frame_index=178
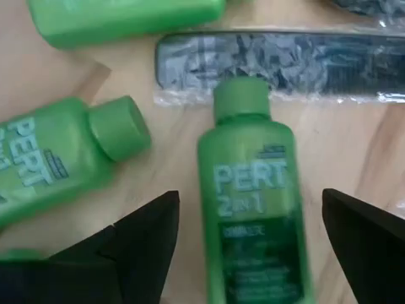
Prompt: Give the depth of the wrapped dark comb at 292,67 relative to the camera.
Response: It's 12.8 centimeters away.

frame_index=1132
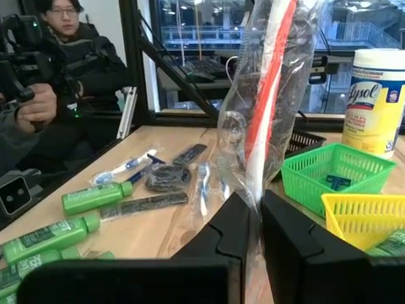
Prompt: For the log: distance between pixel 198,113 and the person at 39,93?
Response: About 43.5 centimeters apart.

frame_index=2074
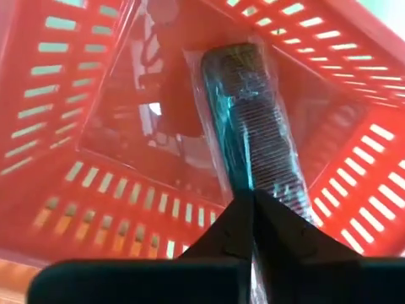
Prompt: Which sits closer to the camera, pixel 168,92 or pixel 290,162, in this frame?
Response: That would be pixel 290,162.

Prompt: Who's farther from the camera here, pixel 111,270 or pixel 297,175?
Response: Pixel 297,175, it's more distant.

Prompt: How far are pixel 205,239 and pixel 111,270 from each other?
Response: Estimated: 3.3 centimeters.

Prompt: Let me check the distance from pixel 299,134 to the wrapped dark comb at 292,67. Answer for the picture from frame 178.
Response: That's roughly 3.2 centimeters.

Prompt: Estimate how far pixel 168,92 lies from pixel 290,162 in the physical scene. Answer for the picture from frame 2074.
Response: My estimate is 6.4 centimeters.

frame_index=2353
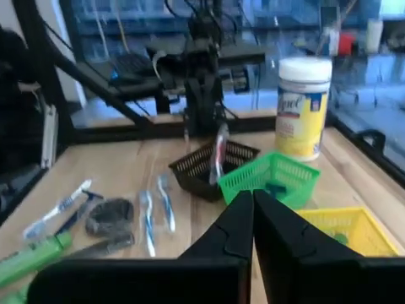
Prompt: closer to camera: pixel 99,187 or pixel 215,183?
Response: Pretty sure it's pixel 215,183.

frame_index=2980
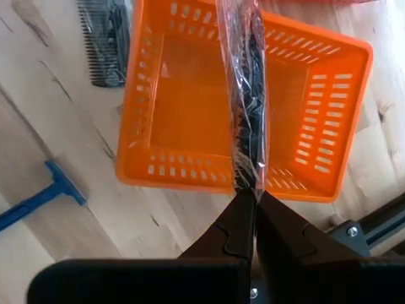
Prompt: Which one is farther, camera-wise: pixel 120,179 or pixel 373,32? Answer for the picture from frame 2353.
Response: I'd go with pixel 373,32.

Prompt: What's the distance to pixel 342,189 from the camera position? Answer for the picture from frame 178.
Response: Somewhere near 12.0 centimeters.

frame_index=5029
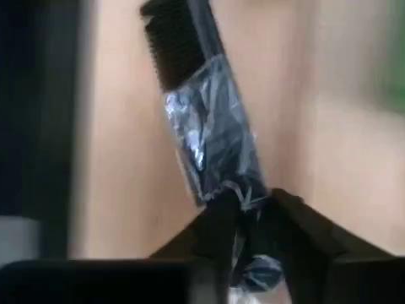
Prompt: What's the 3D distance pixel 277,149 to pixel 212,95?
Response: Around 2.9 centimeters.

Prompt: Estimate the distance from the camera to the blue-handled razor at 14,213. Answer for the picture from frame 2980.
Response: Depth: 21.0 centimeters.

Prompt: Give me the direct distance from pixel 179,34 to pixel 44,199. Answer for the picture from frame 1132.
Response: Just about 335.8 centimeters.

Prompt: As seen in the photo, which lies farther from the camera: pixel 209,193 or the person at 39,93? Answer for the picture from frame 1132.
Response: The person at 39,93 is deeper.

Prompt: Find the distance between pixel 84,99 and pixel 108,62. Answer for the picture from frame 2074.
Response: approx 2.0 centimeters

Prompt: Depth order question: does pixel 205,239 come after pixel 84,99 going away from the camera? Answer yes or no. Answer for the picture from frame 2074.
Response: No.

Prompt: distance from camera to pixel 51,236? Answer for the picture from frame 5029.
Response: Maybe 10.4 centimeters.

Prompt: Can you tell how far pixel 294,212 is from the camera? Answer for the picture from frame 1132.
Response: That's 7.9 centimeters.

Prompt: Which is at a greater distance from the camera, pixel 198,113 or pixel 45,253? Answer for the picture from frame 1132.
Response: Probably pixel 198,113.

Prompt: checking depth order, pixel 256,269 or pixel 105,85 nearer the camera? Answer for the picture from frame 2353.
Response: Pretty sure it's pixel 256,269.

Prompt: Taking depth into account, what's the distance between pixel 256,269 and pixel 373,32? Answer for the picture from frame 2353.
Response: Roughly 276.1 centimeters.

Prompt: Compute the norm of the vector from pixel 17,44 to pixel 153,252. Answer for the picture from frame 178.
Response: Somewhere around 13.5 centimeters.

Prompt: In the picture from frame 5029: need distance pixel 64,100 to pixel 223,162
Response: 6.0 centimeters or so.

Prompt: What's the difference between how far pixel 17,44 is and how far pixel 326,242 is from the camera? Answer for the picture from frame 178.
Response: by 3.3 centimeters

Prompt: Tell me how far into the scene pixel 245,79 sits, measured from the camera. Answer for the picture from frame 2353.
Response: Approximately 56.6 centimeters.

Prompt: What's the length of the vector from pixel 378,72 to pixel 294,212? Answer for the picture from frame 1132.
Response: Approximately 54.1 centimeters.

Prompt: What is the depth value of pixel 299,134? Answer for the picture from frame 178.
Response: Depth: 12.8 centimeters.

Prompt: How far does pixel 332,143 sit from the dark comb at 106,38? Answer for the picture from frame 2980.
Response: approx 18.2 centimeters

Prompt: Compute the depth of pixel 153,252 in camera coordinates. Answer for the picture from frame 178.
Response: The depth is 7.8 centimeters.

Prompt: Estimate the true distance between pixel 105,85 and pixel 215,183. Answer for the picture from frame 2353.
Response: I get 46.3 centimeters.

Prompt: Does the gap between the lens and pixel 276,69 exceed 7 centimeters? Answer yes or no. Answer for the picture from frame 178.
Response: Yes.

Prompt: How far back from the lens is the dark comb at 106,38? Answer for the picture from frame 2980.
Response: Somewhere near 20.7 centimeters.

